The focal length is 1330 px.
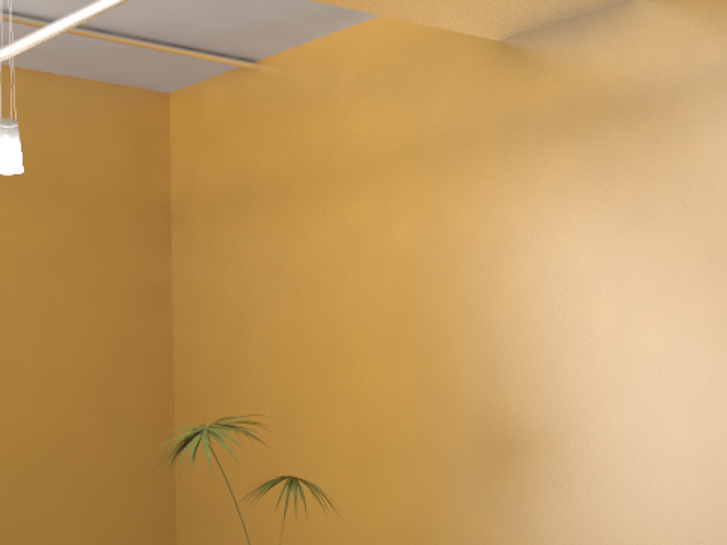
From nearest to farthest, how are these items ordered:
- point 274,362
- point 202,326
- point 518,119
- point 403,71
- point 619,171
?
point 619,171 → point 518,119 → point 403,71 → point 274,362 → point 202,326

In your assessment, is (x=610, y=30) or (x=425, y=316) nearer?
(x=610, y=30)

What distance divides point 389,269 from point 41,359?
2.69 meters

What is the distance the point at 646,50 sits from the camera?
7.05 metres

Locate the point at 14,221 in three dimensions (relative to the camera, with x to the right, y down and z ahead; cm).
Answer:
(-246, -36, 931)

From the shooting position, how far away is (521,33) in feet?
25.2

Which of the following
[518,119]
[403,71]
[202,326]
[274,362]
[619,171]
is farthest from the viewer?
[202,326]

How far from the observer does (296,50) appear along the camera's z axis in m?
9.20

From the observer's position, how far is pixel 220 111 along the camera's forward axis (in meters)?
9.82

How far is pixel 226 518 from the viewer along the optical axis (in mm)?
9506

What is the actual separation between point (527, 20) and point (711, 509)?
9.20ft

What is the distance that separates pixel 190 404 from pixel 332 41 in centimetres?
293

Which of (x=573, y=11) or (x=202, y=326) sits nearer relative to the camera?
(x=573, y=11)

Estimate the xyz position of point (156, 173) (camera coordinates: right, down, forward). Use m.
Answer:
(-1.59, -0.76, 10.18)

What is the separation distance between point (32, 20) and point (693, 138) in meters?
4.13

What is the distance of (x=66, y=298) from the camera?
9527 mm

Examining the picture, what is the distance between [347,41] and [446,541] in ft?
10.8

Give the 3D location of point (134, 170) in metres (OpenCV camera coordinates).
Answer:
(-1.74, -0.77, 10.04)

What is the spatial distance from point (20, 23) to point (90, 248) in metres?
2.00

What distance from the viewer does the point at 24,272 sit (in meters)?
9.32

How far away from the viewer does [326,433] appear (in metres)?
8.75

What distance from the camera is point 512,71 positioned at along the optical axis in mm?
7729

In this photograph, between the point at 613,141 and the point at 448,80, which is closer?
the point at 613,141
